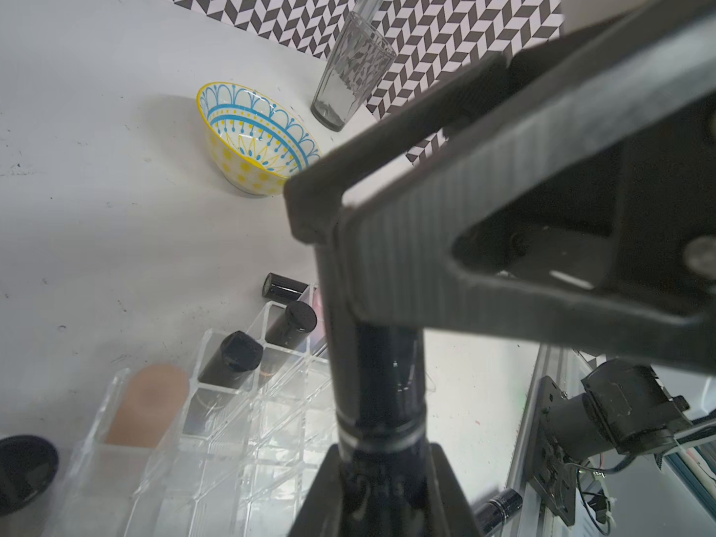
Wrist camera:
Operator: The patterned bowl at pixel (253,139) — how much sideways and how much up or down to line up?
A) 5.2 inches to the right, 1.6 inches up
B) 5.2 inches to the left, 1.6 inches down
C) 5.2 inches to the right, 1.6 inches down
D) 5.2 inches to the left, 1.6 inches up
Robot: D) 5.2 inches to the left, 1.6 inches up
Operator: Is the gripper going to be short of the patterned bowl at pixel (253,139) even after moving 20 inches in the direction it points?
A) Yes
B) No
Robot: B) No
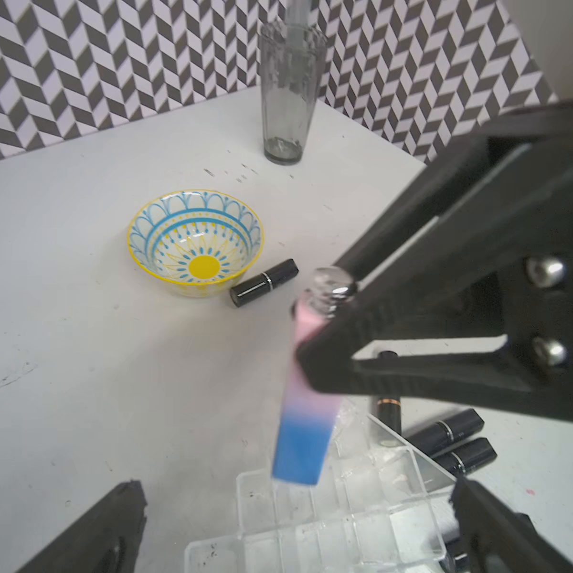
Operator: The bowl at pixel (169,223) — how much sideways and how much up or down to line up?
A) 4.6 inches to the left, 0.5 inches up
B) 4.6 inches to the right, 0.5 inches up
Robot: A) 4.6 inches to the left, 0.5 inches up
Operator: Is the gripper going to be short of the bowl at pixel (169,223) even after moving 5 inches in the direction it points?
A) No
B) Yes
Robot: B) Yes
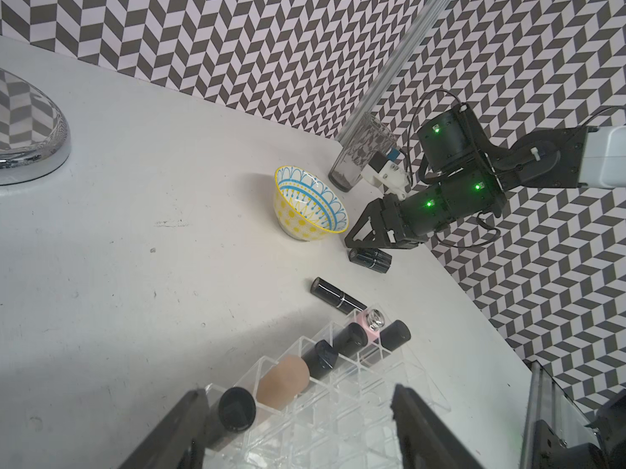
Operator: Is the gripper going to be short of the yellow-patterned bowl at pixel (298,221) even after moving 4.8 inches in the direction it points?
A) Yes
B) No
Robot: A) Yes
